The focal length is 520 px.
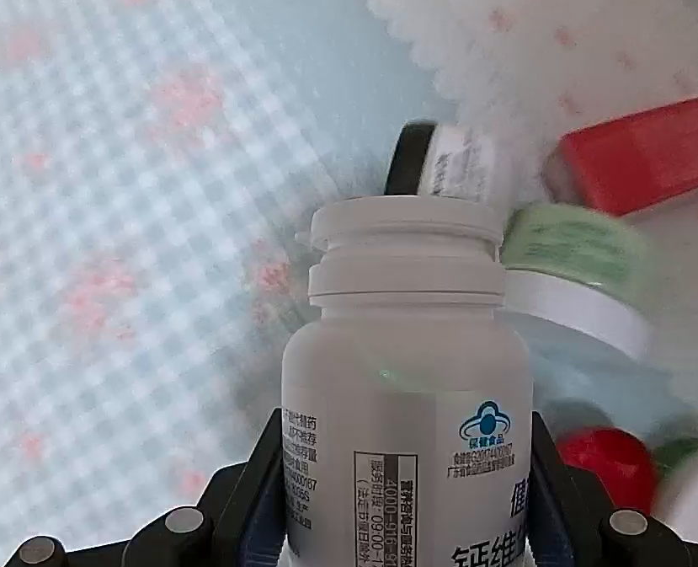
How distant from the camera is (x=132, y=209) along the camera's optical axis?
29.9 centimetres

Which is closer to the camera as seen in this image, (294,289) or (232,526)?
(232,526)

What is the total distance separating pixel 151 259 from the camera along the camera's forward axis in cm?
29.3

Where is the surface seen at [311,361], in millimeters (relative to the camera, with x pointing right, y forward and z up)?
(-7, 94, -14)

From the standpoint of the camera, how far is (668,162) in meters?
0.239

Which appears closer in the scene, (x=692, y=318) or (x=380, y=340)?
(x=380, y=340)

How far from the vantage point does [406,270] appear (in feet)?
0.305

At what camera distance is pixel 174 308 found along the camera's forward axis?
11.27 inches

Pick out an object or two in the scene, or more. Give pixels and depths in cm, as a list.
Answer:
- white bottle [404,451]: 8.5 cm

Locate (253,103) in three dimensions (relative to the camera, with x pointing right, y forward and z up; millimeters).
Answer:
(-61, 304, 111)

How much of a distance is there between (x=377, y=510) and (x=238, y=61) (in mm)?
300

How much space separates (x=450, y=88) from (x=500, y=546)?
0.282 m

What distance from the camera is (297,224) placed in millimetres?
289

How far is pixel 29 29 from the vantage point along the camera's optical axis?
33.5 cm

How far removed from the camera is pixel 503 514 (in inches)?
3.48

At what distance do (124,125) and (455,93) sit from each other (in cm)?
21.5

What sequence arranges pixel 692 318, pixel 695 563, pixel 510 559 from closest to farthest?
pixel 695 563, pixel 510 559, pixel 692 318

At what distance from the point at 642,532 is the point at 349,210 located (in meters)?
0.080
